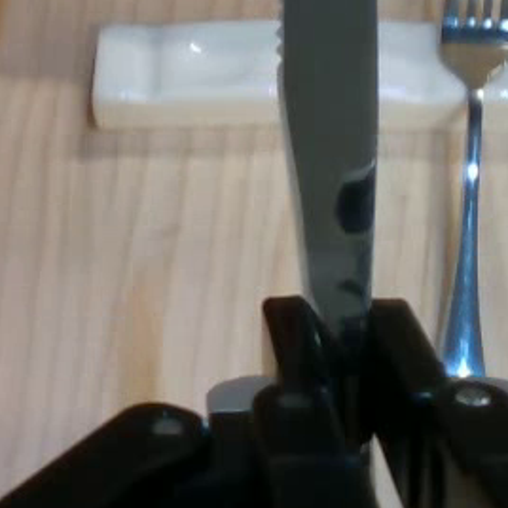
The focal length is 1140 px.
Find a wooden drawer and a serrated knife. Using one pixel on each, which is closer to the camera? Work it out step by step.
Wooden drawer: pixel (97, 270), depth: about 45.0 cm
Serrated knife: pixel (328, 18), depth: about 15.0 cm
Compare the depths: 15.0 < 45.0
Answer: serrated knife
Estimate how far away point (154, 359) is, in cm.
43.1
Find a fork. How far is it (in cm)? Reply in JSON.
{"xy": [476, 33], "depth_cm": 44.4}
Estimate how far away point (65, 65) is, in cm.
49.6
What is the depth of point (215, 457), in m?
0.133
